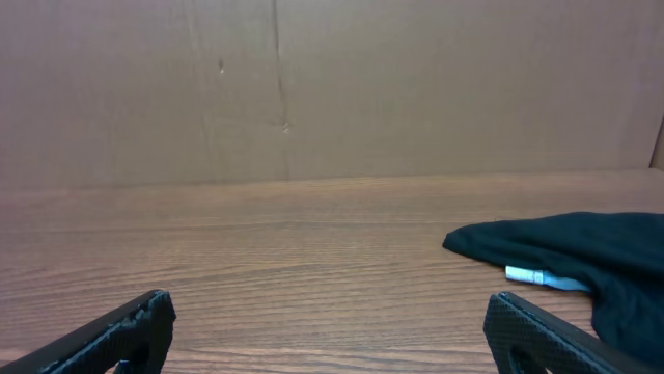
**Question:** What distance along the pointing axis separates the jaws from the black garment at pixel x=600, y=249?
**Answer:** About 8.6 in.

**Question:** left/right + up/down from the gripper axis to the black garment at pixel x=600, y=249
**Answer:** Go 11.1 in to the right and 5.3 in down.

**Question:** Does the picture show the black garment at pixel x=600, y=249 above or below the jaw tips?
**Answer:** The black garment at pixel x=600, y=249 appears above the jaw tips in the picture.

